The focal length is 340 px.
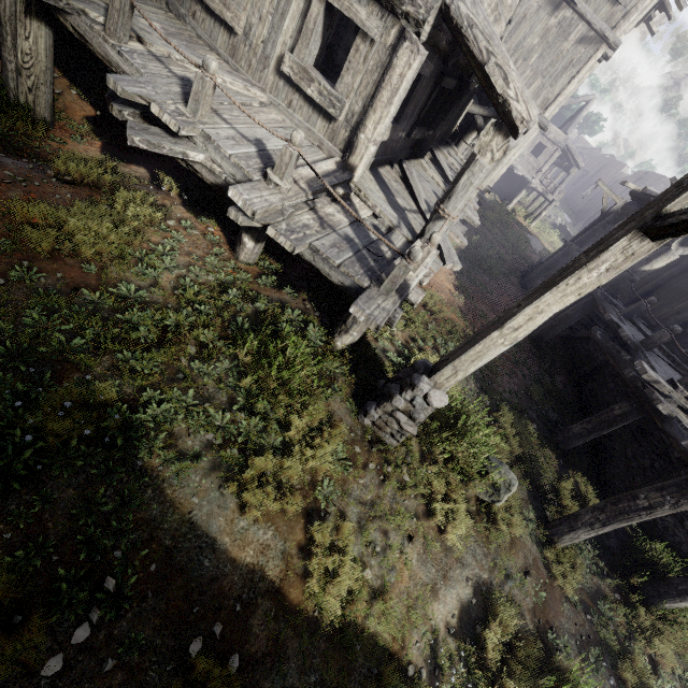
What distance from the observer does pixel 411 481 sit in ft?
16.7

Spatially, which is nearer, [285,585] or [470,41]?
[285,585]

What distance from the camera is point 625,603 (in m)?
6.54

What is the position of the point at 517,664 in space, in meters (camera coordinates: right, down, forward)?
(2.42, 4.47, 4.79)

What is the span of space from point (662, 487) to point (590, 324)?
8.50 metres

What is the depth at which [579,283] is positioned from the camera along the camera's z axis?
345 cm

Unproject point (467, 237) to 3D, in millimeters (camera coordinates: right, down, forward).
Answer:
(5253, -4564, 14680)

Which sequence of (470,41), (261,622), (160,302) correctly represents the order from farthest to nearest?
(470,41), (160,302), (261,622)

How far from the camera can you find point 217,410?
12.8 feet

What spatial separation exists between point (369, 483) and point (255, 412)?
184 centimetres

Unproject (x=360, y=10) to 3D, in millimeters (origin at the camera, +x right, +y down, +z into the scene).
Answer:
(258, -5159, 5316)

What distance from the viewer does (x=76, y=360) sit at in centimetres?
340

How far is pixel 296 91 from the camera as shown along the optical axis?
20.8 ft

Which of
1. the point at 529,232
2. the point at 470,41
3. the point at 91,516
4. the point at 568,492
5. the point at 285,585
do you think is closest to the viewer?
the point at 91,516

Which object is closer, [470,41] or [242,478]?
[242,478]

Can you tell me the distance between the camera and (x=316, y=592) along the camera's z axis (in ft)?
12.4

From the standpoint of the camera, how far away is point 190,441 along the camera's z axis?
3.63 metres

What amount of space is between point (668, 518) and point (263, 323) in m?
10.4

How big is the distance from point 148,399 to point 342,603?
313 cm

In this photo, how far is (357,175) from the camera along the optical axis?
21.6 feet

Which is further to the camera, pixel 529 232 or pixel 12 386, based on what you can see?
pixel 529 232

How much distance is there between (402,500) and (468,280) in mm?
9233

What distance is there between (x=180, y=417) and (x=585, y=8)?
59.8 feet
